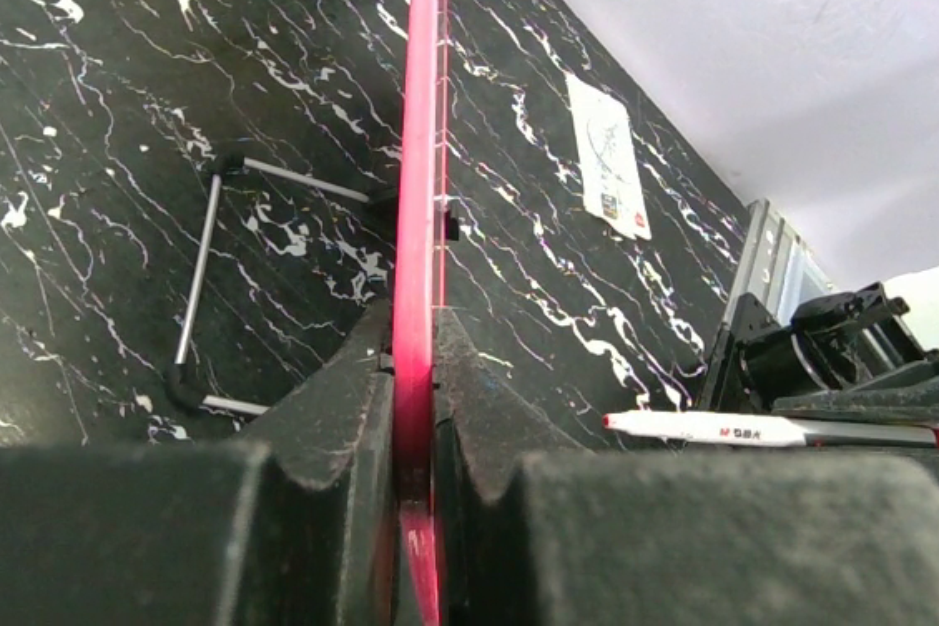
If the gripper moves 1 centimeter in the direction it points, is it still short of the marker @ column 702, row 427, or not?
yes
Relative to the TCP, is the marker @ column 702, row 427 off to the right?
yes
